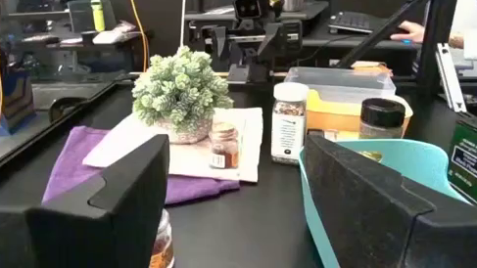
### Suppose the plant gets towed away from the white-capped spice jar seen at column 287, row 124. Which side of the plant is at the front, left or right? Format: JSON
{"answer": "left"}

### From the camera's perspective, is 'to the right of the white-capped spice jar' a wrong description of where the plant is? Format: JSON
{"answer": "yes"}

